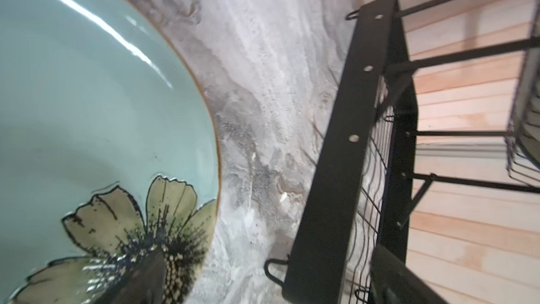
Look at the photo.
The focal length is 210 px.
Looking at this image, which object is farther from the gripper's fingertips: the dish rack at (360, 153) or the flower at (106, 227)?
dish rack
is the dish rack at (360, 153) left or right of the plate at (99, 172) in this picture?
right
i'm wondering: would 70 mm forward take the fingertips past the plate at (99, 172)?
Yes.
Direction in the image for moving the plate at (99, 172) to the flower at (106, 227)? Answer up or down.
down
